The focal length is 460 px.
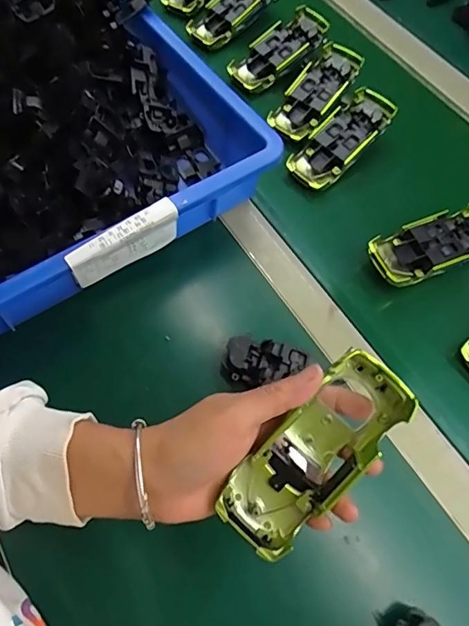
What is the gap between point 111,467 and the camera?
0.269 m

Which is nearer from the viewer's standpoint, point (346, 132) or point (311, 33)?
point (346, 132)

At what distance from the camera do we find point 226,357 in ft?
1.322

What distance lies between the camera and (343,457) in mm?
311

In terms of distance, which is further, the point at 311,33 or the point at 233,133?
the point at 311,33

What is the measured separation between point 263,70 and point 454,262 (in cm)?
32.6

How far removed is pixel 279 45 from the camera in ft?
1.878

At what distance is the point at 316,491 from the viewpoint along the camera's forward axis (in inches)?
11.78

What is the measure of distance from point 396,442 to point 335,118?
0.345 m

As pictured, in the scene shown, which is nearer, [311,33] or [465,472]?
[465,472]

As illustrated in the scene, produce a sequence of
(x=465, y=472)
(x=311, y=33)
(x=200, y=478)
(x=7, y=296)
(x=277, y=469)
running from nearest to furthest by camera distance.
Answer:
(x=200, y=478), (x=277, y=469), (x=7, y=296), (x=465, y=472), (x=311, y=33)

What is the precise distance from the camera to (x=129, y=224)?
371 millimetres

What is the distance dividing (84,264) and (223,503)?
0.209 m

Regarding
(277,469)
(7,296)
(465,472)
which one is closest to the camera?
(277,469)

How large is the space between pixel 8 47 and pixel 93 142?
0.353ft

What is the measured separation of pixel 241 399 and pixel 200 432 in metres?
0.030

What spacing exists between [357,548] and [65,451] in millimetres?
231

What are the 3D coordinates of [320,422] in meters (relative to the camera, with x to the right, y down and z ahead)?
(0.056, 0.073, 0.317)

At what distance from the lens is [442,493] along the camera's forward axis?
0.394 m

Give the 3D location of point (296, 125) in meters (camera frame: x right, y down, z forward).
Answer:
(0.072, -0.222, 0.547)

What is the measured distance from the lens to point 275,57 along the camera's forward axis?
0.569 m

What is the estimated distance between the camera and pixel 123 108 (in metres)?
0.485

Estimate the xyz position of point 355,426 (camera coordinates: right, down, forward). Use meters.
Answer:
(0.077, 0.073, 0.312)
